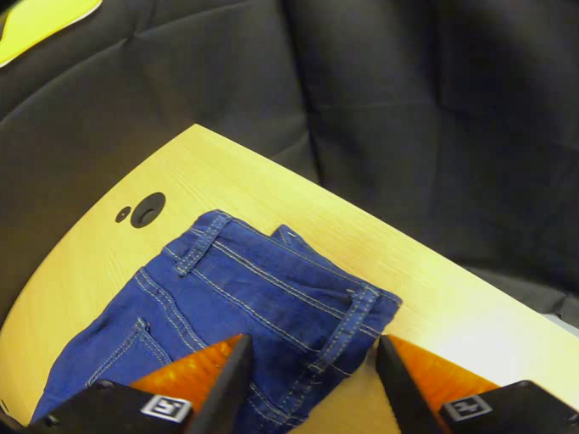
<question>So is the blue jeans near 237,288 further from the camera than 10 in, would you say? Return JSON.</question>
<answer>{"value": false}</answer>
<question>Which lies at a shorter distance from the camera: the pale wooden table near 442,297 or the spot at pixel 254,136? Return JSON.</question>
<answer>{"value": "pale wooden table near 442,297"}</answer>
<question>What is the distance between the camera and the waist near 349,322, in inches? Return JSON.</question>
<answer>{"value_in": 5.4}</answer>
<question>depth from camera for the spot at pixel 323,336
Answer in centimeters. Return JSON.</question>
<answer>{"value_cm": 14.2}</answer>
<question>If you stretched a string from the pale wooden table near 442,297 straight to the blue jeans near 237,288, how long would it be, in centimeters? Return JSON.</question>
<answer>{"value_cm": 13.5}</answer>
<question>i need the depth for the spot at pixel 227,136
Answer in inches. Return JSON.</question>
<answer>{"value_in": 19.1}</answer>
